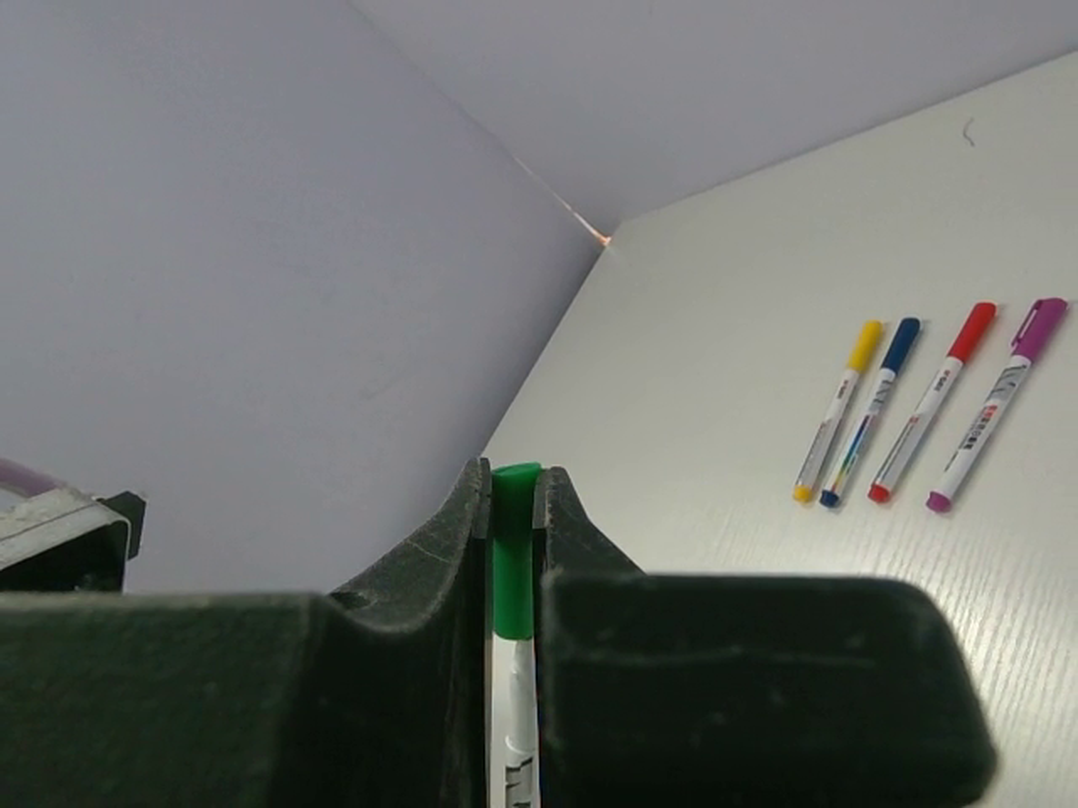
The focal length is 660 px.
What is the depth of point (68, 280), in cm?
63.7
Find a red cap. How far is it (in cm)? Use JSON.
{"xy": [982, 315], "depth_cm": 39.7}
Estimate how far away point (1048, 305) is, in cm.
36.9
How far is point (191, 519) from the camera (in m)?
0.69
